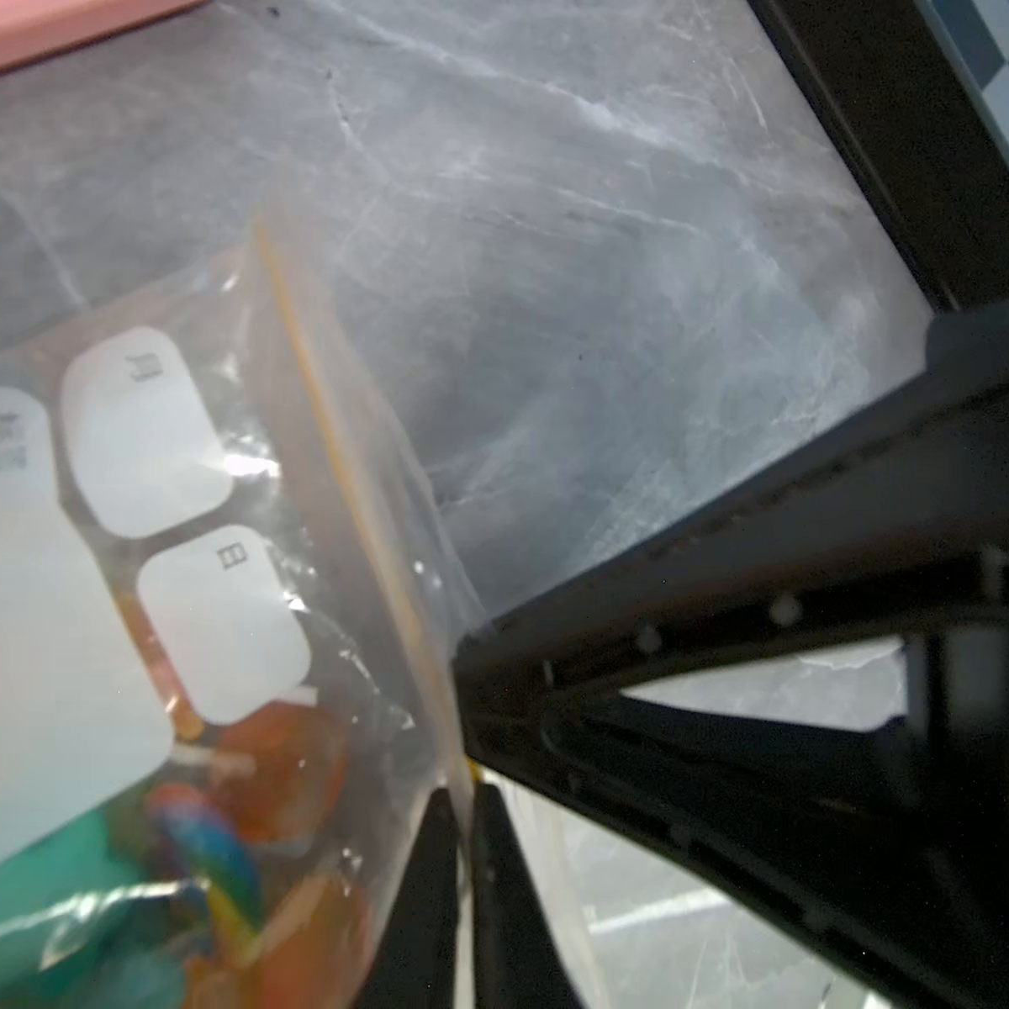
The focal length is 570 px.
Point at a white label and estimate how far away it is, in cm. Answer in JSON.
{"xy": [219, 607], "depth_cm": 9.4}
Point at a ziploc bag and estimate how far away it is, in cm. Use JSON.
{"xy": [79, 604], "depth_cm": 8.2}
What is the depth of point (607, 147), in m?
0.167
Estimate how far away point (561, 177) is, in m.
0.157
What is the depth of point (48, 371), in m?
0.094
